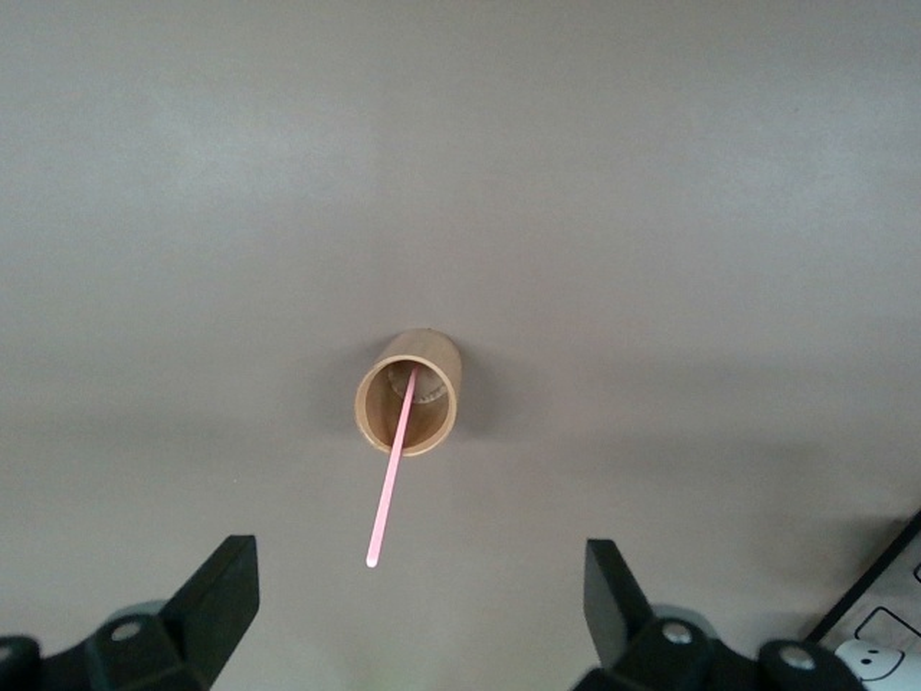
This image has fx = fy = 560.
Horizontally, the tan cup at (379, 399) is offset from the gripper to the left.
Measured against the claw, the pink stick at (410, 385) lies left.
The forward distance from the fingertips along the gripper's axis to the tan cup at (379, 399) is 12.6 inches.
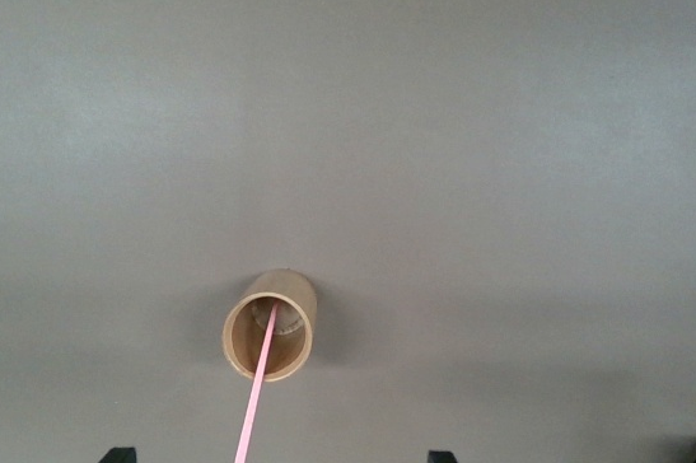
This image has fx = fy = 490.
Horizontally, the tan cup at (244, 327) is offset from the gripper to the left.
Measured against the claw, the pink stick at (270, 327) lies left.
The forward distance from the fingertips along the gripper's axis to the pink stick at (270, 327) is 12.3 inches.
